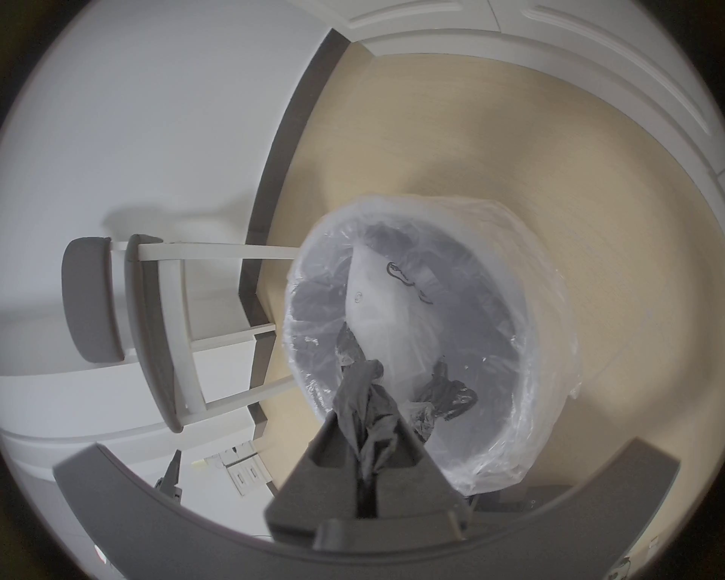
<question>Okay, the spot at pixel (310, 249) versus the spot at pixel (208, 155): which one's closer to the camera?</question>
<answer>the spot at pixel (310, 249)</answer>
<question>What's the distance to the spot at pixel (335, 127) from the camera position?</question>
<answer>46.7 cm</answer>
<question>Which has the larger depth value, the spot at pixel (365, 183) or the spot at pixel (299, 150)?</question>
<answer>the spot at pixel (299, 150)</answer>
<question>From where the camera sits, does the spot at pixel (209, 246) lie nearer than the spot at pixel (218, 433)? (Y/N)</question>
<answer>Y</answer>
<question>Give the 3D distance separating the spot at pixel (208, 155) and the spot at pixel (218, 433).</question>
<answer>145.6 cm</answer>
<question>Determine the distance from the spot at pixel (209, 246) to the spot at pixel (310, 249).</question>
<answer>24.5 cm</answer>
